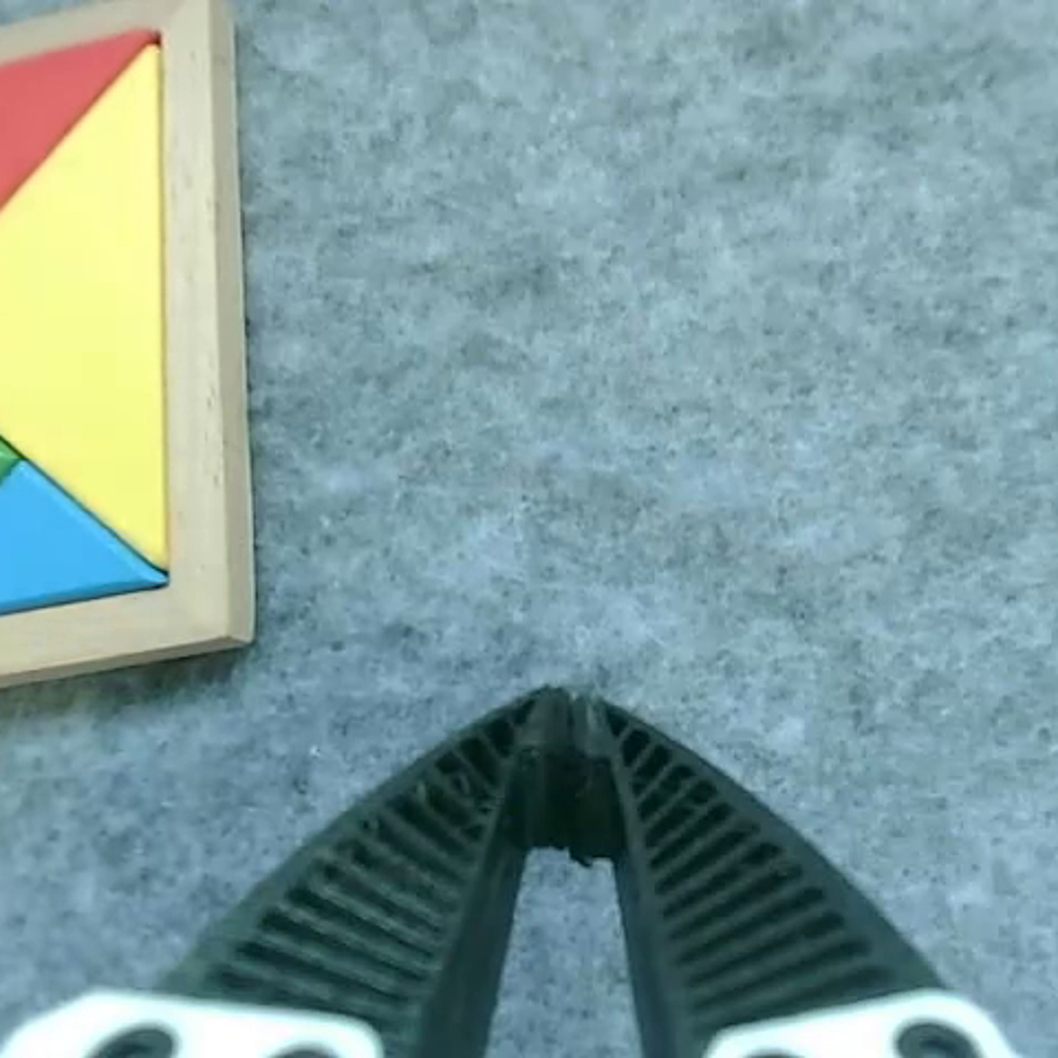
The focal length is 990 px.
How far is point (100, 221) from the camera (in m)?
0.17
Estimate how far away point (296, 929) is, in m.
0.09
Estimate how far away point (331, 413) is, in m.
0.16
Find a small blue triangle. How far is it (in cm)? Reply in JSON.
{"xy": [29, 552], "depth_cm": 15.3}
